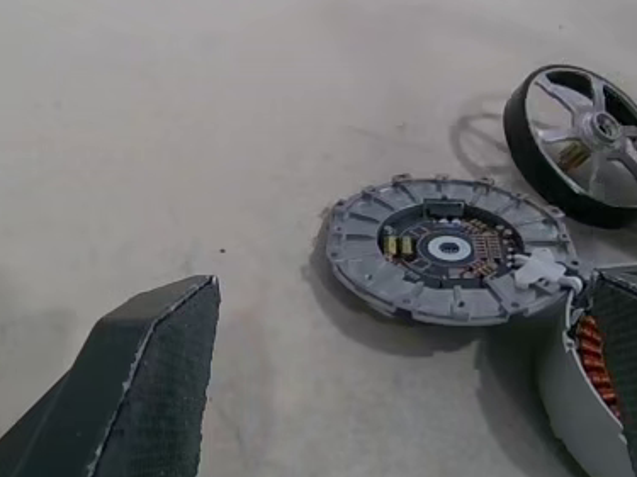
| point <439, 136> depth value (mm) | 327 |
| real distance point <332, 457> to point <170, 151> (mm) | 139 |
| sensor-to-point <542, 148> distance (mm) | 299 |
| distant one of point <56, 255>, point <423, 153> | point <423, 153> |
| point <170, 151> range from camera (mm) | 265 |
